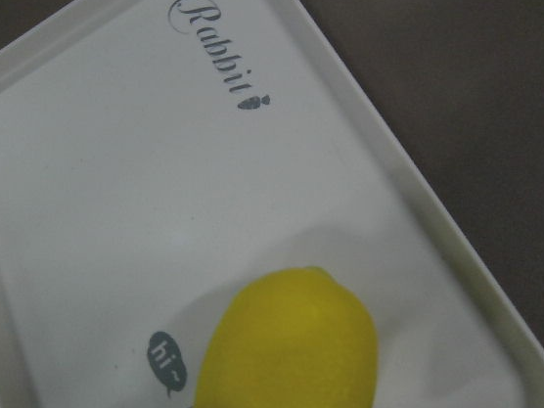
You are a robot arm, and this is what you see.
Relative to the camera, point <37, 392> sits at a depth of 8.7 inches.
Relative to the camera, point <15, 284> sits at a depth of 9.4 inches.
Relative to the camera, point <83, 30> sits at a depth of 10.4 inches.
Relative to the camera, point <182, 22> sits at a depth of 9.9 inches.
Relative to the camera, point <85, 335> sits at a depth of 8.8 inches.
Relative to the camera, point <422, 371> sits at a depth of 7.4 inches.
